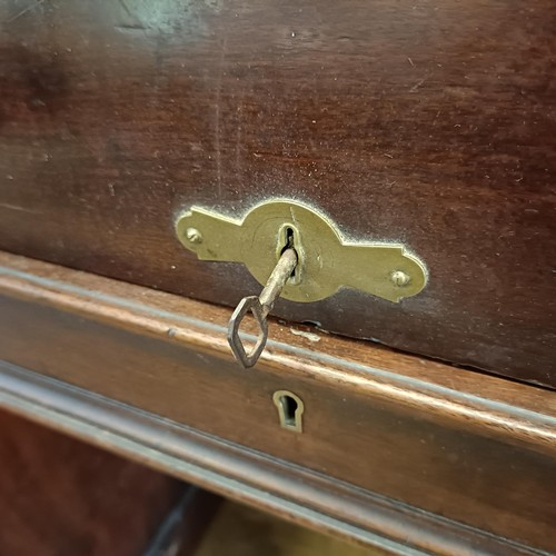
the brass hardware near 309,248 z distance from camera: 361 millimetres
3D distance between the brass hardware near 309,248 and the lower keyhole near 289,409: 92 millimetres
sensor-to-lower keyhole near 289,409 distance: 417 millimetres
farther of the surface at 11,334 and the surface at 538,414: the surface at 11,334
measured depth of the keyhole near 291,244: 364 millimetres
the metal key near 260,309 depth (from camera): 342 millimetres
